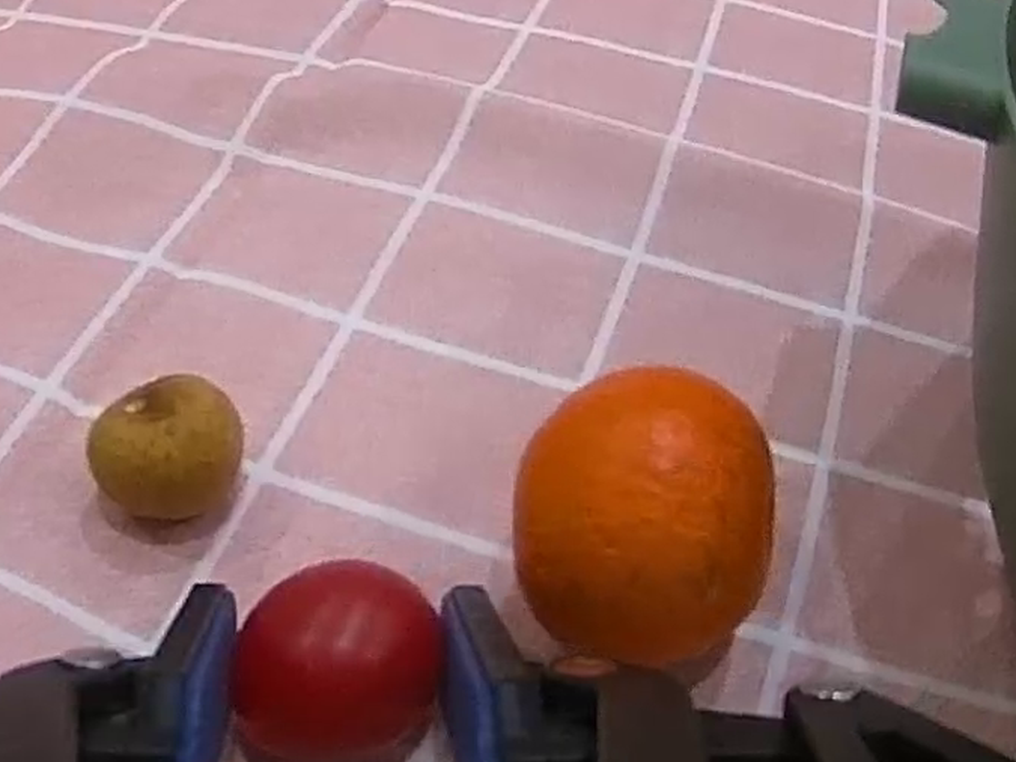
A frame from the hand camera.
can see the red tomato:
Yes
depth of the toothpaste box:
Can't see any toothpaste box
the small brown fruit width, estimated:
0.028 m
